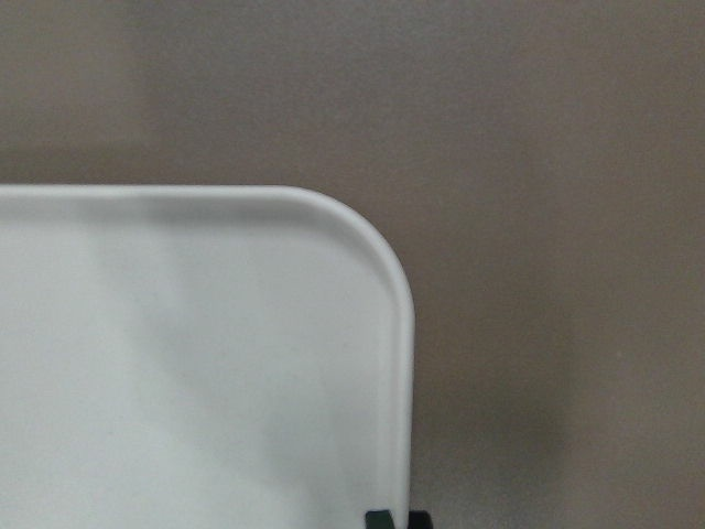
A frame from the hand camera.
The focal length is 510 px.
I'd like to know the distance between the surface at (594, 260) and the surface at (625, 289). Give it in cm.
The straight-line distance between the surface at (594, 260) and the surface at (625, 289) is 1.3 centimeters.
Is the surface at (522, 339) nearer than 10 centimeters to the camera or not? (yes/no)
no
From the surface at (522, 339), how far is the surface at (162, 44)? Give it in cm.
The surface at (522, 339) and the surface at (162, 44) sit about 14.6 centimeters from each other.
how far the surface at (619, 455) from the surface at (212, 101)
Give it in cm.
A string stretched from the surface at (619, 455) to the surface at (212, 101) would measure 17.4 centimeters.
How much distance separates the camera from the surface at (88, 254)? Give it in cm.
In this image, the depth of the surface at (88, 254) is roughly 16.4 centimeters.
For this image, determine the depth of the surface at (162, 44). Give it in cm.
From the viewpoint of this photo, the surface at (162, 44) is 15.5 centimeters away.
